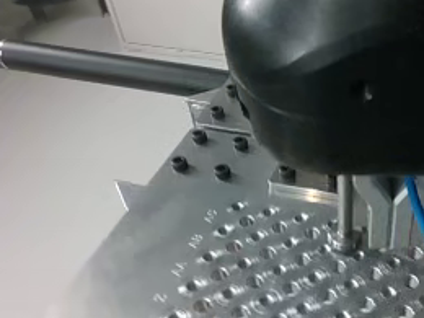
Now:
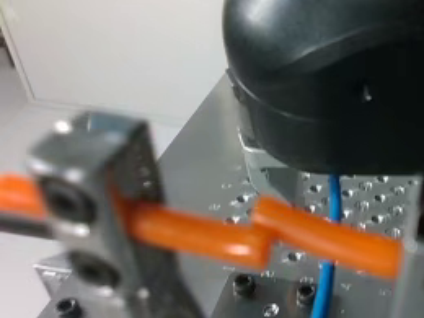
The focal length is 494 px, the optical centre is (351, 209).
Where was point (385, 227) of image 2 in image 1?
hidden
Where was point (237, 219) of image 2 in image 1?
hidden
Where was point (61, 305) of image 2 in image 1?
[213, 110]
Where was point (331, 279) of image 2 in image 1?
hidden
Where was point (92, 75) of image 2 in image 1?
[173, 20]
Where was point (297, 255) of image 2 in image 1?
hidden
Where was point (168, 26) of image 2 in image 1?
out of view
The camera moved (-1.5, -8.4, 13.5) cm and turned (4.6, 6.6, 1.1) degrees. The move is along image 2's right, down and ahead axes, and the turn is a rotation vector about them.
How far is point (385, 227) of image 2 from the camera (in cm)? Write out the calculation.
In image 1: hidden, so can't triangulate
Estimated depth ≈ 28.4 cm
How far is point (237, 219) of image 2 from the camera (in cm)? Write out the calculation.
In image 1: hidden, so can't triangulate
Estimated depth ≈ 27.9 cm
